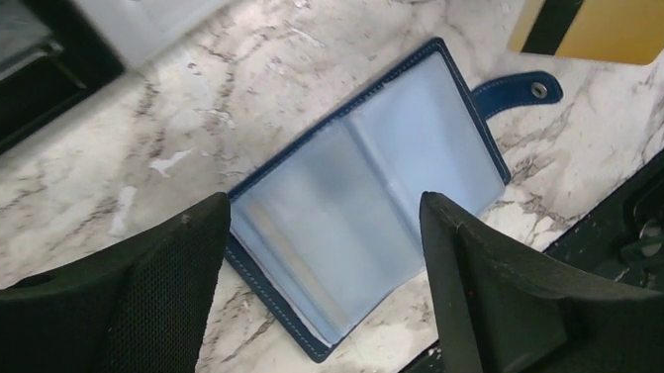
Input: How far would my fingertips travel in a straight line to get to the navy card holder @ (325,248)?
Output: 7.6 cm
